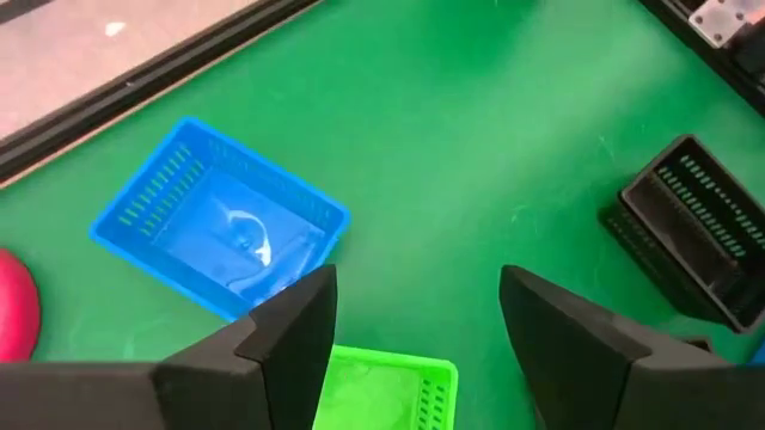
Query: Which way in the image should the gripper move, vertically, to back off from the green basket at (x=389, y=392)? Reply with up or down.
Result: Up.
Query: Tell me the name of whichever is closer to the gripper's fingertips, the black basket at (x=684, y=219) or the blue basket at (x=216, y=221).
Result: The blue basket.
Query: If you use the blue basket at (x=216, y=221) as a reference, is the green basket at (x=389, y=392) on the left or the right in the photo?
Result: Right.
